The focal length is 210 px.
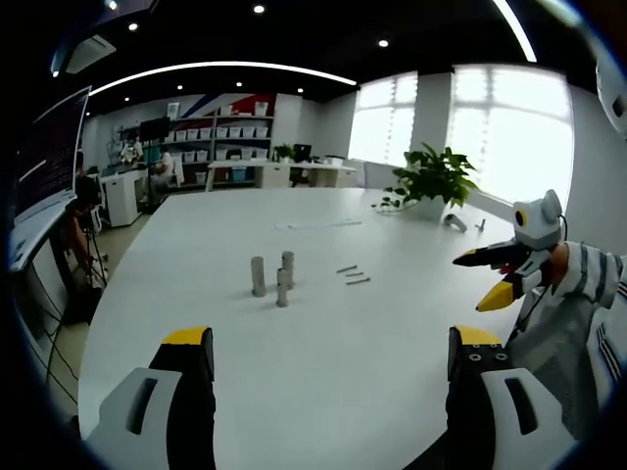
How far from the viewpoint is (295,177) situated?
4123 mm

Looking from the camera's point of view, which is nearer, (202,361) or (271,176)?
(202,361)

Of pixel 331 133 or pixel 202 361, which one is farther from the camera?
pixel 331 133

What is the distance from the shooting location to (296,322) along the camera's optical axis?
275 millimetres

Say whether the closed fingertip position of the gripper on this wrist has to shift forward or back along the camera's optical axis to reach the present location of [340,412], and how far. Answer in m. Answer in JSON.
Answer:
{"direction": "forward", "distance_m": 0.042}

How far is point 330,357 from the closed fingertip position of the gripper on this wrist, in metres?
0.140

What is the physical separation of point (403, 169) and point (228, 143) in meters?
4.969

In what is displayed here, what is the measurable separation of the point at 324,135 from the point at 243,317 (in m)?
5.789

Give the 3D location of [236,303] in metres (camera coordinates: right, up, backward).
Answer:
(-0.141, -0.098, -0.291)

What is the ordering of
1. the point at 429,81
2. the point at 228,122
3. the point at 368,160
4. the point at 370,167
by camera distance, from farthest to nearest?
the point at 228,122 → the point at 368,160 → the point at 429,81 → the point at 370,167

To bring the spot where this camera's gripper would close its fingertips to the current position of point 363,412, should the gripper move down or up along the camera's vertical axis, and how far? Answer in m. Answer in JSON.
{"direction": "down", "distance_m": 0.120}

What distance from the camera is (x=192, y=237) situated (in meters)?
0.464

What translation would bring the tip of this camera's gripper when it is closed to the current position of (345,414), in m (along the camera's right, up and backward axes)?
(0.015, -0.119, -0.040)

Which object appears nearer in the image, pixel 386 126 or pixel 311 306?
pixel 311 306

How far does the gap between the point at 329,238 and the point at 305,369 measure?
0.390m

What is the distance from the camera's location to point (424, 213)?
91.2cm

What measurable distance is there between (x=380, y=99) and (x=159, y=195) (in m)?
4.622

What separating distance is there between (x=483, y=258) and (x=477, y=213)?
1.463m

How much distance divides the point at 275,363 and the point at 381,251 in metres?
0.392

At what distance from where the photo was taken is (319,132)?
5.425m

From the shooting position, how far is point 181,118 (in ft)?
11.380

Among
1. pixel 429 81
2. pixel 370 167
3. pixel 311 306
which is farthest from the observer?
pixel 429 81

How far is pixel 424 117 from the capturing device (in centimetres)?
245.1

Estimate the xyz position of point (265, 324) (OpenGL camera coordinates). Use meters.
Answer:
(-0.085, -0.117, -0.263)

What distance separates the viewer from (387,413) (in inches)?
6.11

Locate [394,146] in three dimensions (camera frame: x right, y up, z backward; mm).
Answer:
(1169, 1645, -3236)

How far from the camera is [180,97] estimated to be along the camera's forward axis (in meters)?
3.418
